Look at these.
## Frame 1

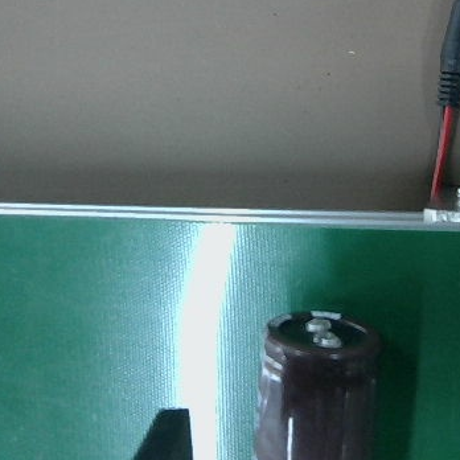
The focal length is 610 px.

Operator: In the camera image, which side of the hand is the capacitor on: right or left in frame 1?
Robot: left
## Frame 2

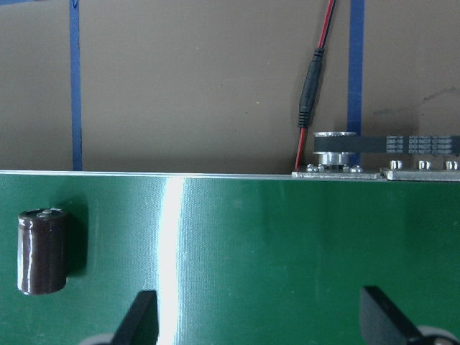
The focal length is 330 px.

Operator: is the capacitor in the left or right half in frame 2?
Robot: left
